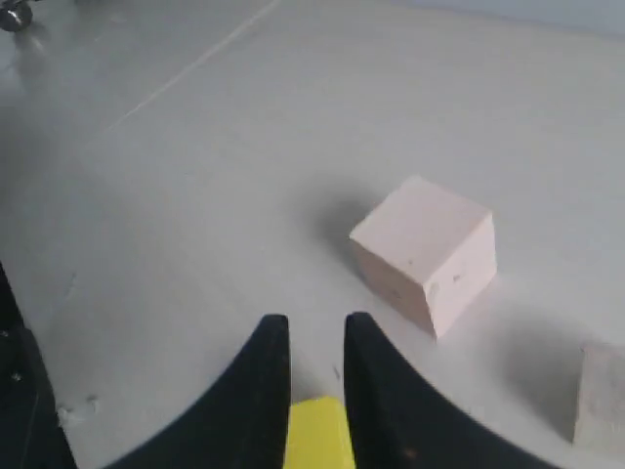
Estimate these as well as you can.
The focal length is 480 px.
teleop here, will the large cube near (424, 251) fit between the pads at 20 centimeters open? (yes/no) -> yes
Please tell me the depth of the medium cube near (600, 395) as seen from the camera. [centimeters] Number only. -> 29.7
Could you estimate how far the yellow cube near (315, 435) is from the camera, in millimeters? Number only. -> 325
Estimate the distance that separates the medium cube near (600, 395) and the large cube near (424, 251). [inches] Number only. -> 5.5
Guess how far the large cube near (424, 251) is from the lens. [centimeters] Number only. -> 36.6
